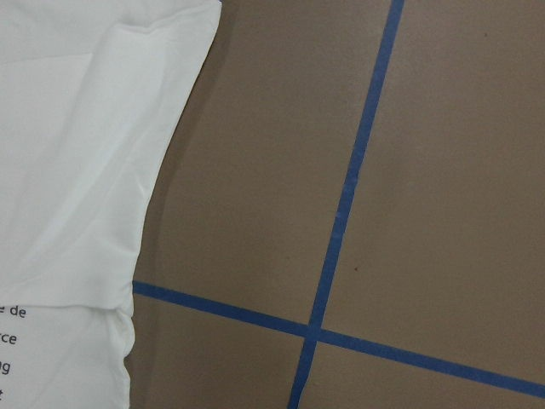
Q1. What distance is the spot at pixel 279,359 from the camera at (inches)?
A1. Approx. 12.0 inches

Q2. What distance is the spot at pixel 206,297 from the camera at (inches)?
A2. Approx. 12.2 inches

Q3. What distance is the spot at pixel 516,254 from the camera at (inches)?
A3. Approx. 12.1 inches

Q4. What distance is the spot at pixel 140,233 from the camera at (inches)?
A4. Approx. 12.1 inches

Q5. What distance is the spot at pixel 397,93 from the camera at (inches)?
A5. Approx. 12.3 inches

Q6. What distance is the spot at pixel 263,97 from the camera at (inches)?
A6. Approx. 12.4 inches

